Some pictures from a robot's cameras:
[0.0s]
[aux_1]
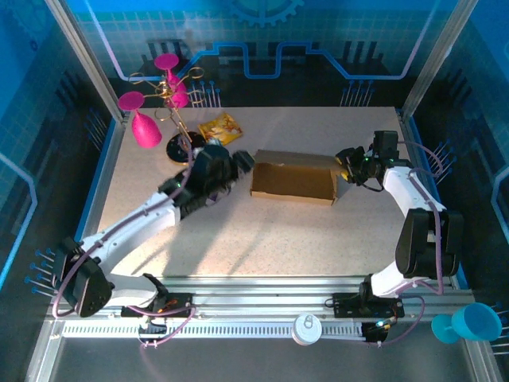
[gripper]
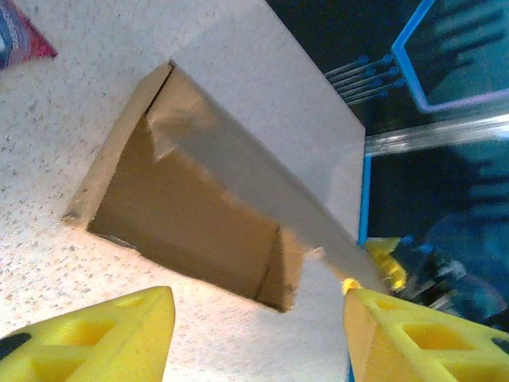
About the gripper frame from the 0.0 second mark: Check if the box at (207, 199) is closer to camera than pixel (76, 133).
No.
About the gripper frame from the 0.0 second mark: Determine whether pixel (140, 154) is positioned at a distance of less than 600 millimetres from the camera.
Yes.
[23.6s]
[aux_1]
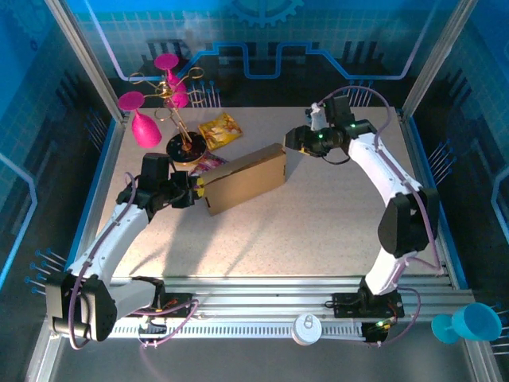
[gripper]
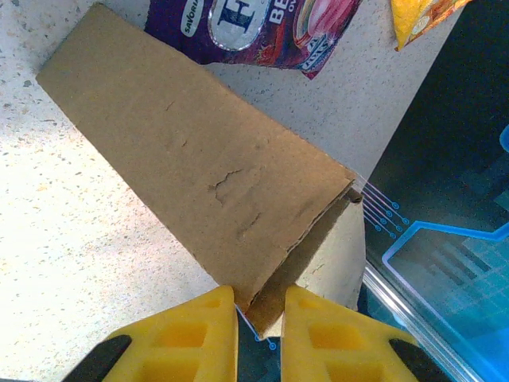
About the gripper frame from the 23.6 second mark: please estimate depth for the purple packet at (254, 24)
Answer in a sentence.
It's about 186 millimetres away.
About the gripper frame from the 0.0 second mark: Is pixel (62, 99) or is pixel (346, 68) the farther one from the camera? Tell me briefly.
Pixel (346, 68).
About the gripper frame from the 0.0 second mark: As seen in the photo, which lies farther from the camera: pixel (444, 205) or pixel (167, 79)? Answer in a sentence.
Pixel (444, 205), it's more distant.
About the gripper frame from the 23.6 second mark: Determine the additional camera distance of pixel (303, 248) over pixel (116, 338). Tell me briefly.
Around 33 millimetres, I think.
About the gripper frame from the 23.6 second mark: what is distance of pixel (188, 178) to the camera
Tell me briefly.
Estimated at 108 millimetres.
